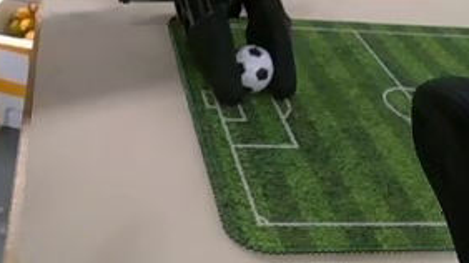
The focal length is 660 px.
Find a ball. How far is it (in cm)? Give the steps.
Pixel: (251, 57)
Endpoints: (251, 46), (260, 88)
Span in pixels = √((260 - 251)² + (88 - 46)²) = 43 px
Actual span ≈ 2.2 cm
Distance = focal length × actual span / span in pixels = 660 × 2.2 / 43 = 33.8 cm
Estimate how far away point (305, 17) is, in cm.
41.6
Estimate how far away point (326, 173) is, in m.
0.27
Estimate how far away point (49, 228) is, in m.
0.23
